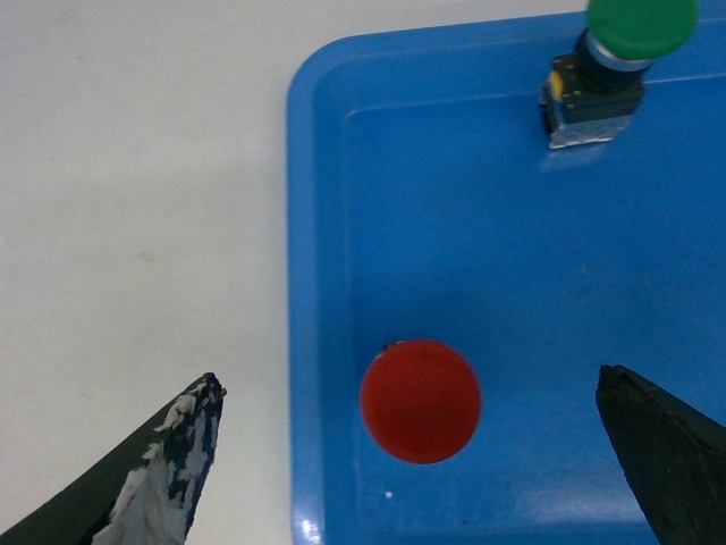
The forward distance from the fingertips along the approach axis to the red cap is 0.029m.
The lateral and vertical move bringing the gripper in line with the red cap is 0.006m right and 0.034m down.
